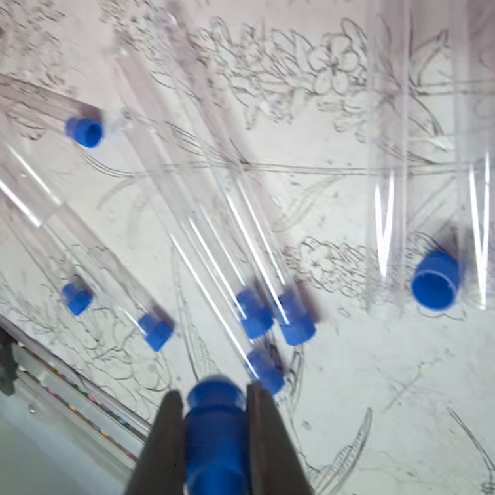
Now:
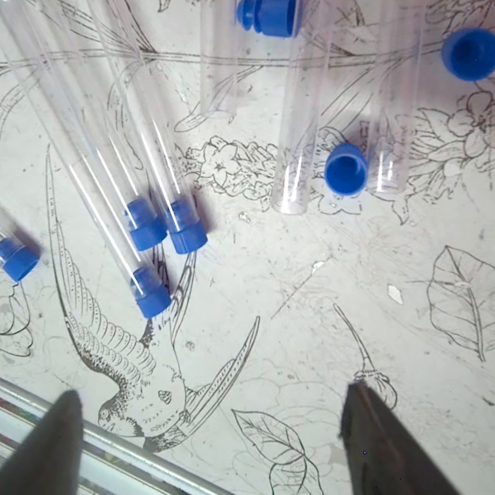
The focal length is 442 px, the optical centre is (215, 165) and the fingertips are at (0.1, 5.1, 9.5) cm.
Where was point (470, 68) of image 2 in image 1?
out of view
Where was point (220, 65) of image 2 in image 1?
[306, 174]
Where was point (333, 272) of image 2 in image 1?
[443, 375]
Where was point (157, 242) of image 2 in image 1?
[267, 329]
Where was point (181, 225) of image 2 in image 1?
[289, 317]
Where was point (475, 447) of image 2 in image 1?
out of view
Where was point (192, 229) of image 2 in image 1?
[300, 321]
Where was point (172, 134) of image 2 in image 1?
[272, 234]
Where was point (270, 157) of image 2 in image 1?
[362, 258]
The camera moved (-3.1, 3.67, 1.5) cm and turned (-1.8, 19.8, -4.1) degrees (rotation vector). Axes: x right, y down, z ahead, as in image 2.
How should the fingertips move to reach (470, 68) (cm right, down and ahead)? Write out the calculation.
In image 1: out of view, so can't triangulate
Depth ≈ 14.0 cm
Right of the camera ≈ 8.1 cm
Down from the camera ≈ -2.9 cm
Offset = (right, down, depth) - fingertips = (8.1, -2.9, 14.0) - (0.1, 5.1, 9.5) = (8.0, -8.0, 4.5) cm
If I closed now, would that point be between the fingertips? no
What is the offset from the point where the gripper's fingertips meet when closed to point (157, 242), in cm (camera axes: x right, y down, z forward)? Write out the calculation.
In image 1: (267, 329)
Lens distortion: small, but non-square pixels can throw off triangulation
Depth ≈ 20.2 cm
Right of the camera ≈ -2.7 cm
Down from the camera ≈ 3.3 cm
Offset = (right, down, depth) - fingertips = (-2.7, 3.3, 20.2) - (0.1, 5.1, 9.5) = (-2.8, -1.8, 10.7) cm
If I closed now, would that point be between the fingertips? no
